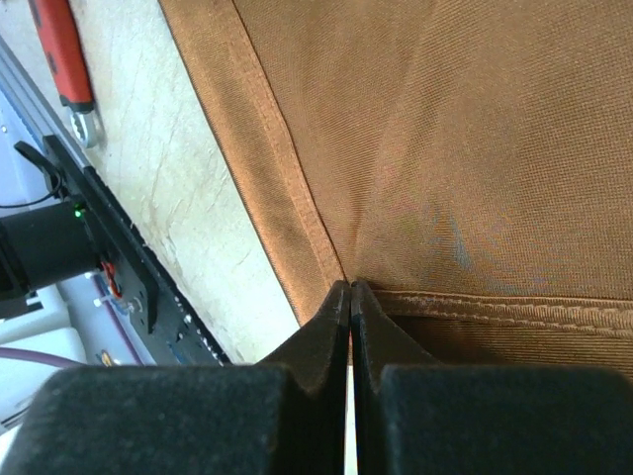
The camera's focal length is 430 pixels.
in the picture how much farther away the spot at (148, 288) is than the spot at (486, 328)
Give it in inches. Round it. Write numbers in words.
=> Nine inches
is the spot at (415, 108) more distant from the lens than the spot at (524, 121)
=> Yes
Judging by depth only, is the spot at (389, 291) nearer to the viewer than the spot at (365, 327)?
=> No
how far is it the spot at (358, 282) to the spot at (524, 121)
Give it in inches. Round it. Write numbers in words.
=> Three inches
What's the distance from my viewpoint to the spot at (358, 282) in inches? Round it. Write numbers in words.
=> Five inches
